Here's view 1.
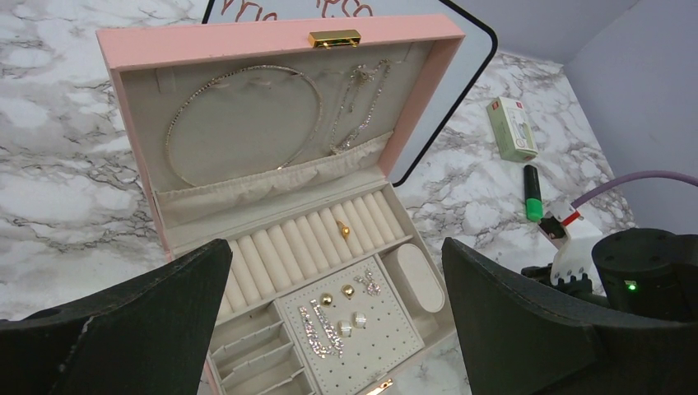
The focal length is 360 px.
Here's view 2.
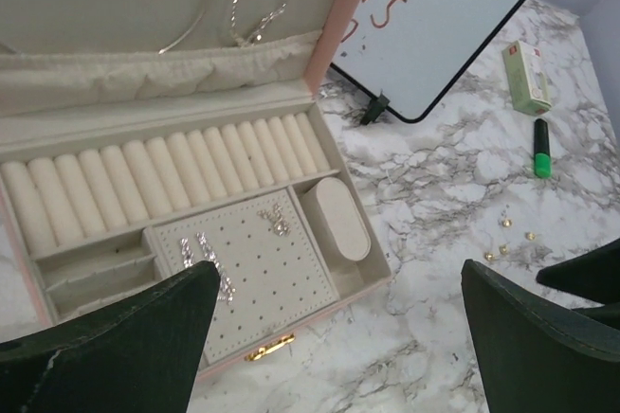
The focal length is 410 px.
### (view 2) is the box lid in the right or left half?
left

